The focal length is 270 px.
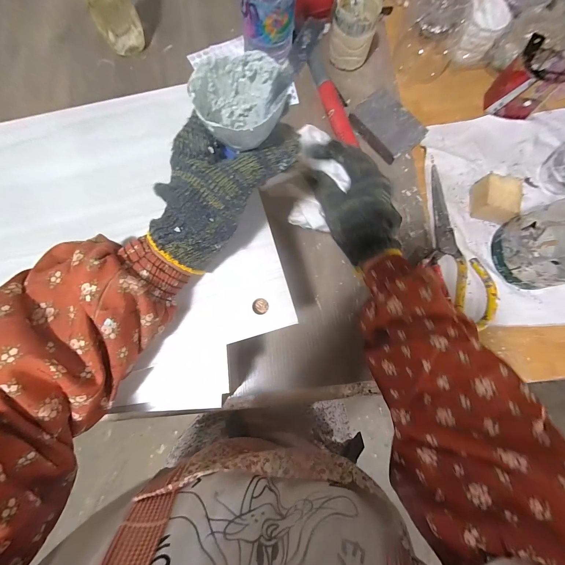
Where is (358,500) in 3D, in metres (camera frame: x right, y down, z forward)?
(0.058, 0.167, 0.204)

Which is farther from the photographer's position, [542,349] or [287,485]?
[542,349]

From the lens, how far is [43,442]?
173 millimetres

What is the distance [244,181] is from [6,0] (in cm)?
62.0

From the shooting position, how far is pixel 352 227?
10.69 inches

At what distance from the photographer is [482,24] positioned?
1.248ft

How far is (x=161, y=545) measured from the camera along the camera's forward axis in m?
0.150

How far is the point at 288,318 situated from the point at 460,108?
46.0cm

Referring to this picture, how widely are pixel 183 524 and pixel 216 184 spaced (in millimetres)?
212

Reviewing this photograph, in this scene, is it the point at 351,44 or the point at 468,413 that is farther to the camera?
the point at 351,44

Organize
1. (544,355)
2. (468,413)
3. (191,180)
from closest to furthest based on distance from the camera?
(191,180), (468,413), (544,355)

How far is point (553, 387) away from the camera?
1.047m

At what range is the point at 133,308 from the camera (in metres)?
0.185

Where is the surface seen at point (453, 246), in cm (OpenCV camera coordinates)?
(23.8, -5.1, 37.2)

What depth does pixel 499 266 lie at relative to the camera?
1.219 ft

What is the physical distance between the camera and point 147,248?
190 millimetres

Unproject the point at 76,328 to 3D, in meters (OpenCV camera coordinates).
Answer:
(-0.132, 0.030, 0.171)

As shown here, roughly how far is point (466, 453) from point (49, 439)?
0.929 feet

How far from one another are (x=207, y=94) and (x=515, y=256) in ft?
1.313

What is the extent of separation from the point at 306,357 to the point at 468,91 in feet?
1.630

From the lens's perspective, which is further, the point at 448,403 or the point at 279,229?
the point at 279,229

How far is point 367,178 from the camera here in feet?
0.880

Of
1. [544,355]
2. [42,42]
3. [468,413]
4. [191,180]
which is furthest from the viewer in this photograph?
[42,42]
